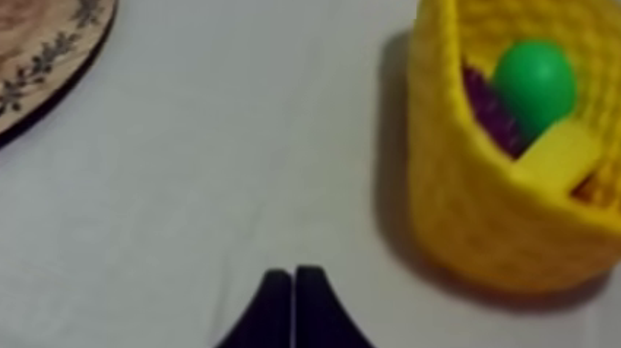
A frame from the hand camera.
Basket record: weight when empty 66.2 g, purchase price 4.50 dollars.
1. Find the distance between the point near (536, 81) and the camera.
359 mm
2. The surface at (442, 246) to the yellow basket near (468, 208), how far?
44 mm
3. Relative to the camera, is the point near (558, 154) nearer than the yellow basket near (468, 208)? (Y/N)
N
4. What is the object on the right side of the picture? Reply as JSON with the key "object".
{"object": "yellow basket"}
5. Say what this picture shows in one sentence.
It shows a gripper over a pale surface, with a yellow basket of colourful items on one side and part of a round, leaf-patterned brown item on the other.
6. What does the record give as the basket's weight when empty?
66.2 g
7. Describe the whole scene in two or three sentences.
A yellow woven basket holding a few colourful items, including a round green one, stands on a pale surface. Part of a round brown item with a dark leafy pattern shows in the top left corner. The dark tips of a gripper point in from the bottom edge.
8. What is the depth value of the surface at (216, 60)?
358 mm
